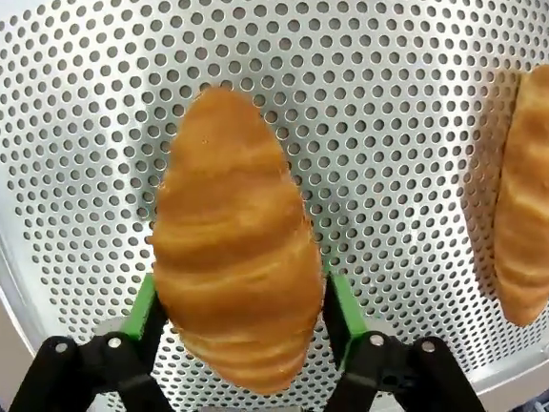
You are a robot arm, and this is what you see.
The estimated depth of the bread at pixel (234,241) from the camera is 0.11 meters.
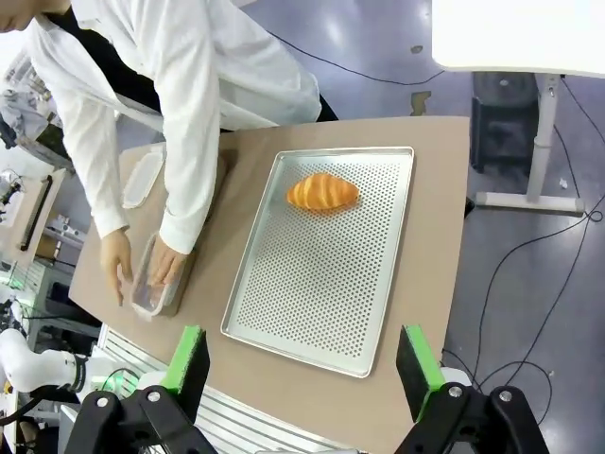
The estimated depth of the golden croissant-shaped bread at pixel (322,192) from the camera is 0.61 meters.
